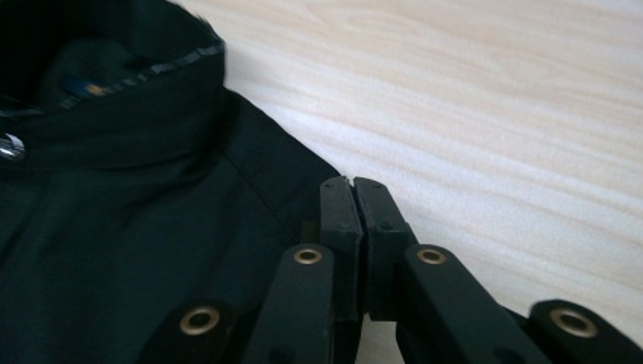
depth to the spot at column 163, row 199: 132 millimetres
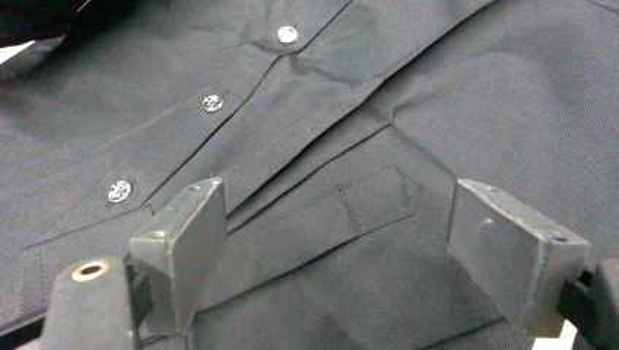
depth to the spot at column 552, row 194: 127 millimetres
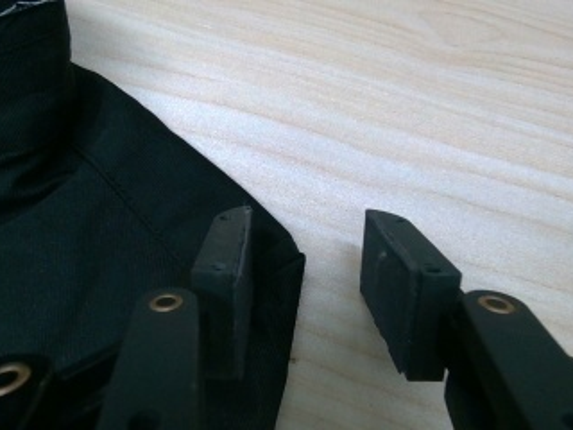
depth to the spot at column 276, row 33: 146 millimetres
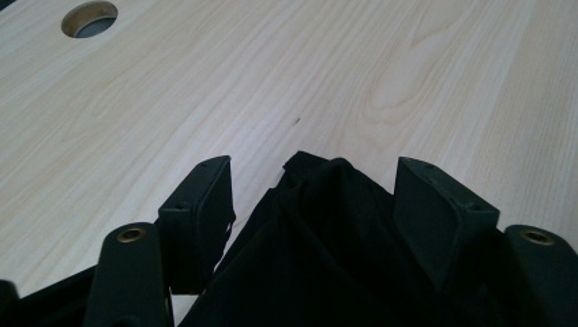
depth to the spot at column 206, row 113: 210 millimetres
